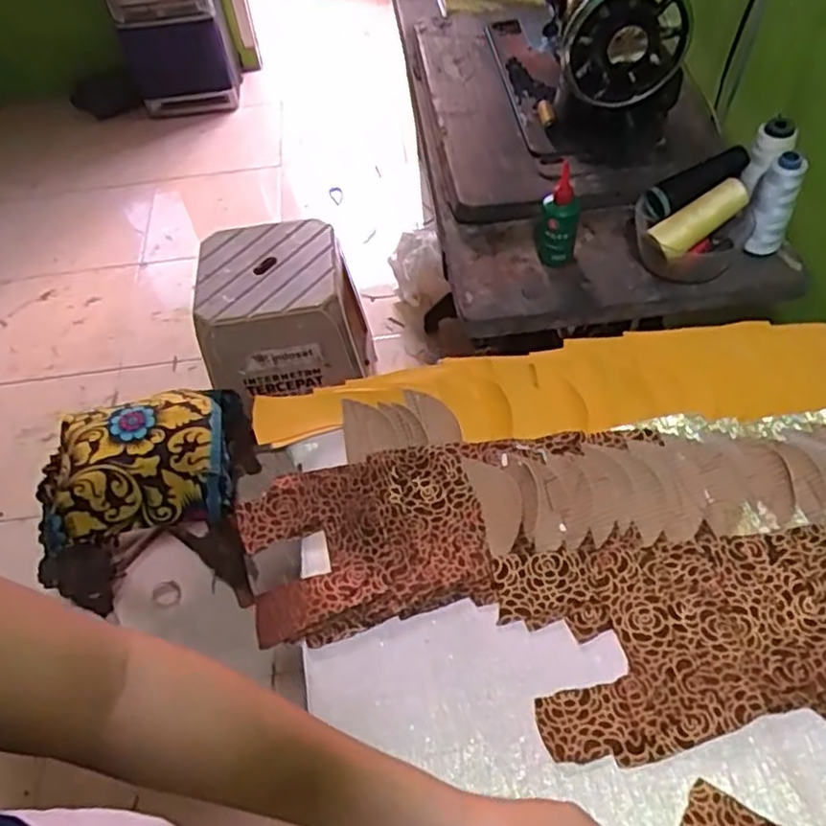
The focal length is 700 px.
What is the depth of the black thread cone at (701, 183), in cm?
76.8
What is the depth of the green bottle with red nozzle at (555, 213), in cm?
78.6
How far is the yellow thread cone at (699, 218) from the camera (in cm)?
75.6
